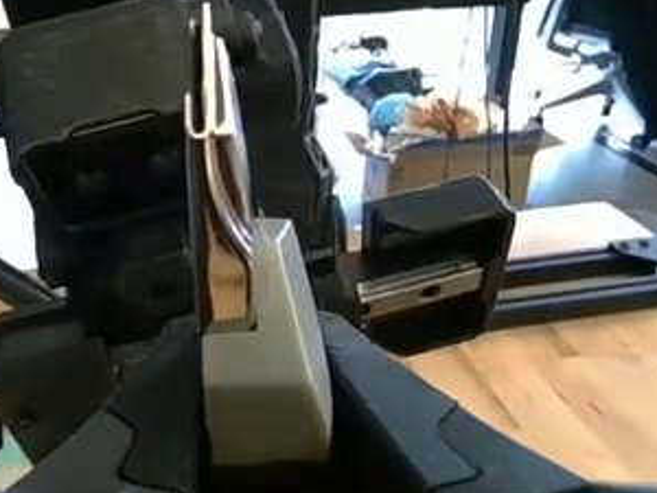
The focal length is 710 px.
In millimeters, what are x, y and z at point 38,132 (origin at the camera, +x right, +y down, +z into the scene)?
(-62, -24, 143)

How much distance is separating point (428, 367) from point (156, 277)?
425mm

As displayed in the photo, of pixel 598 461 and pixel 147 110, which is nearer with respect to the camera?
pixel 147 110

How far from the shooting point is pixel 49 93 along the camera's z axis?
5.80 inches

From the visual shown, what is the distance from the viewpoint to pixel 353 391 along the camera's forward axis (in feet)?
0.27

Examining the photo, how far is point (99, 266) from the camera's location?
17.7 cm

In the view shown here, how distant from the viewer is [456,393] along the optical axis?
0.56 meters

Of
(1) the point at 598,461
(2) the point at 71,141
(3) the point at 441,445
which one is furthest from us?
(1) the point at 598,461

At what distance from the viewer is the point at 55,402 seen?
166 mm

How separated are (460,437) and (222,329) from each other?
0.03 m

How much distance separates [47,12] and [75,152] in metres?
0.06

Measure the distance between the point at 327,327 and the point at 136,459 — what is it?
43mm

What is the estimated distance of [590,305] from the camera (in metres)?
0.65

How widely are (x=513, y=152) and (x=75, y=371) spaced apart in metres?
2.14

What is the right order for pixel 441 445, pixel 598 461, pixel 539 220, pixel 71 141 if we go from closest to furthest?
pixel 441 445
pixel 71 141
pixel 598 461
pixel 539 220

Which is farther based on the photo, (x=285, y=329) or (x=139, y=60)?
(x=139, y=60)

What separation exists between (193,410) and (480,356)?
54.4 centimetres

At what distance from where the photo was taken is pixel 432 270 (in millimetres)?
205

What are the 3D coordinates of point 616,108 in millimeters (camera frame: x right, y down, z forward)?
(1147, -565, 3125)

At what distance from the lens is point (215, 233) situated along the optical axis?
0.08 metres

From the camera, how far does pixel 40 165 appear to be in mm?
148

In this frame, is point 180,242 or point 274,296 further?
point 180,242

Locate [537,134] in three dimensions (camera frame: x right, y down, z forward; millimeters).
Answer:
(601, -332, 2228)
